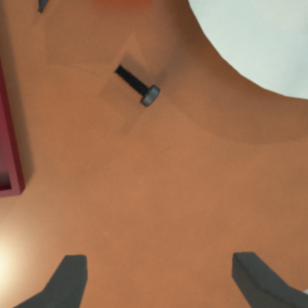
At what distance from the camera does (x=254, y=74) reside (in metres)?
0.199

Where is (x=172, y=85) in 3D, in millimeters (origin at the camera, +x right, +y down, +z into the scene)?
(13, -48, 209)

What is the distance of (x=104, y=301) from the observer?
23.0cm

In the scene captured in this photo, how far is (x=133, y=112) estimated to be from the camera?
0.207 meters

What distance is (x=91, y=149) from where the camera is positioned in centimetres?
20.5

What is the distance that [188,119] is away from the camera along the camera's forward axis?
216mm

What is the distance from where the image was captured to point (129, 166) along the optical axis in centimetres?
21.3

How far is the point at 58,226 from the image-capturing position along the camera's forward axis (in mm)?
210

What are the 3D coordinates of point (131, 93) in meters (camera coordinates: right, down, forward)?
(-0.016, -0.041, 0.204)

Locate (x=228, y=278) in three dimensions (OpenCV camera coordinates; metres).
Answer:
(0.062, 0.105, 0.250)

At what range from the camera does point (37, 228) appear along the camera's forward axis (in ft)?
0.680

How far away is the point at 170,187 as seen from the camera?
22.3 cm
